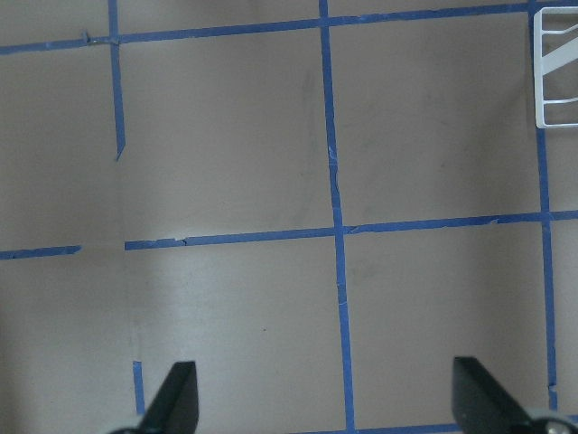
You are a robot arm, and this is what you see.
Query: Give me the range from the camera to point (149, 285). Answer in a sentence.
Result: The z-distance from the camera to point (149, 285) is 0.491 metres.
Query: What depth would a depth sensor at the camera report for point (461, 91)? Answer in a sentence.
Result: The range from the camera to point (461, 91) is 0.479 metres.
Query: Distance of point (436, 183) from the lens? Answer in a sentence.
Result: Point (436, 183) sits 0.482 metres from the camera.
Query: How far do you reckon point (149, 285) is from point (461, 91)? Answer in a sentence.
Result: Point (149, 285) and point (461, 91) sit about 0.423 metres from each other.
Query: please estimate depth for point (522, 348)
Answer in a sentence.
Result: The distance between the lens and point (522, 348) is 0.486 metres.
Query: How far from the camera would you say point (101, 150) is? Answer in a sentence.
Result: Point (101, 150) is at a depth of 0.488 metres.
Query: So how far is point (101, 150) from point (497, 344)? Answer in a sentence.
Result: The straight-line distance between point (101, 150) and point (497, 344) is 0.512 metres.
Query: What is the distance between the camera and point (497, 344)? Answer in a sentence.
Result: Looking through the camera, point (497, 344) is about 0.487 metres away.
